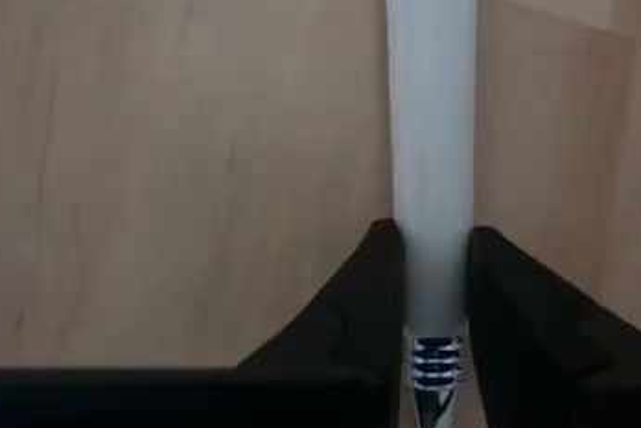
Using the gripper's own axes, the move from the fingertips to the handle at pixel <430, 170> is 0.4 cm to the left, 2.5 cm up and 2.0 cm back.
